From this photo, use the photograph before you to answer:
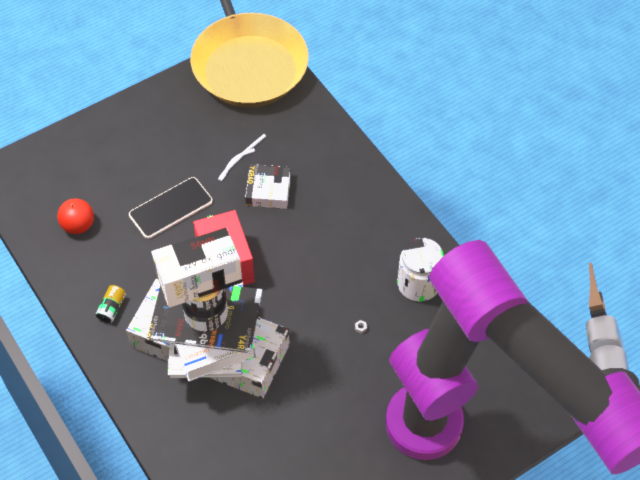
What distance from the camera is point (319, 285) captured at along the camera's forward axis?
7.284 feet

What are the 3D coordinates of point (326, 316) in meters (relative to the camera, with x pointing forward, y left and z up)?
(2.185, -0.012, -0.138)

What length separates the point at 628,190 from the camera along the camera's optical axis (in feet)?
11.191

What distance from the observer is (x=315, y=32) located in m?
3.724

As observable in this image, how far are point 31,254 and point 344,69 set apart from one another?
5.294 ft

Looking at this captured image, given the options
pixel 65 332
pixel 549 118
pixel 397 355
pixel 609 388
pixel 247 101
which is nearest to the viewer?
pixel 609 388

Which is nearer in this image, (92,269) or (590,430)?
(590,430)

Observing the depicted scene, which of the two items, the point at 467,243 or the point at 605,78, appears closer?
the point at 467,243

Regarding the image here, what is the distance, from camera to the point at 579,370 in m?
1.691

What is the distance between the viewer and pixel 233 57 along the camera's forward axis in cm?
250.9

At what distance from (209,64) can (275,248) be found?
469mm

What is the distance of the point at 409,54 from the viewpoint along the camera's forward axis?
367.8cm

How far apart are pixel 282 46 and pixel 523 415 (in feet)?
3.075

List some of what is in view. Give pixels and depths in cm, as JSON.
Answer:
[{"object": "battery", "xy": [110, 304], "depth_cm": 216.0}]

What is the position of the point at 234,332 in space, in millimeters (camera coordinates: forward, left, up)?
(2030, 143, -155)

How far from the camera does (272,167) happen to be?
2.327 m

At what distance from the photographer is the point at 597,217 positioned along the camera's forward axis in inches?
132.34

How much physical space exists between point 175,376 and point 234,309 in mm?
151
